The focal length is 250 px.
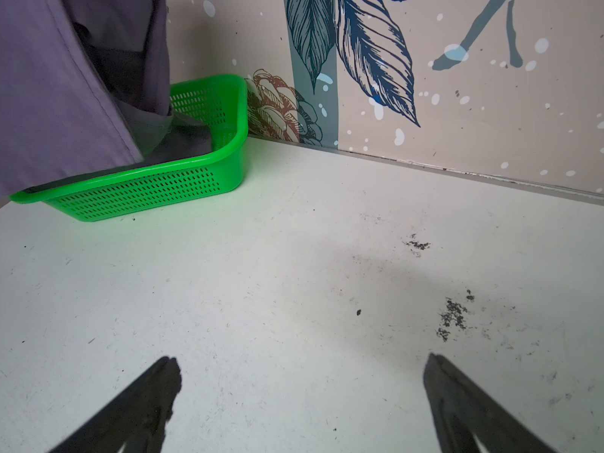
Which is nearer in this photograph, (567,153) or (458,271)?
(458,271)

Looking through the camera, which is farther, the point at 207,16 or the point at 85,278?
the point at 207,16

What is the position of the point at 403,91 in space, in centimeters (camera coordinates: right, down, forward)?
(15.8, -19.7, 39.4)

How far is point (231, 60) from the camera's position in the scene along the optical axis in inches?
19.28

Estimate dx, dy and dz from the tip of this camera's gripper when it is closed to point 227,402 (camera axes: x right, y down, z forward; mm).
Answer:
(-76, 120, 169)

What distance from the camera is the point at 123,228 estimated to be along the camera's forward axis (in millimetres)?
433

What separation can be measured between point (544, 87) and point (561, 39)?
0.160 ft

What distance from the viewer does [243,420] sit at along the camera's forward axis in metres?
0.253

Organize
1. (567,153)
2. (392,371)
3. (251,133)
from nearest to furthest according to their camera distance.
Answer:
(392,371)
(567,153)
(251,133)

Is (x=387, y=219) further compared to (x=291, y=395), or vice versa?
(x=387, y=219)

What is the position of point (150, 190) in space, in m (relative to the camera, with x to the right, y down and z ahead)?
(-0.237, -0.053, 0.399)

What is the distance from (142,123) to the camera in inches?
13.07

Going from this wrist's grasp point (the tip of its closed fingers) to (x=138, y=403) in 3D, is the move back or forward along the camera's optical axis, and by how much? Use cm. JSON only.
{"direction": "back", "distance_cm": 2.2}

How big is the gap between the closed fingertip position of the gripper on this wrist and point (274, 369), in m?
0.206

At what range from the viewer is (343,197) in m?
0.407

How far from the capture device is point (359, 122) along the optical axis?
45.8 cm

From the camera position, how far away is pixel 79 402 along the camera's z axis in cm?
28.4

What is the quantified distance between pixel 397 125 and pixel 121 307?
492 millimetres

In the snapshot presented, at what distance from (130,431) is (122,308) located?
1.114 feet

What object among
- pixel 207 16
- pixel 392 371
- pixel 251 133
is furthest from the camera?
pixel 251 133

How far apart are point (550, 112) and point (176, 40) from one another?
64.7cm

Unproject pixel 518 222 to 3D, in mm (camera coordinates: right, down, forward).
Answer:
(288, -5, 338)

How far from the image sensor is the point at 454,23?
0.313 m

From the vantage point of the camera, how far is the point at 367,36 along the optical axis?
36.5cm

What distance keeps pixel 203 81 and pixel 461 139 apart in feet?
1.587

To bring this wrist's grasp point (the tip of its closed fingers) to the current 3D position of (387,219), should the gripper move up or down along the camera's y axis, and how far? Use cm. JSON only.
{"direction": "up", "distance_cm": 5.9}

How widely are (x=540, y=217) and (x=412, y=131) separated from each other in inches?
8.30
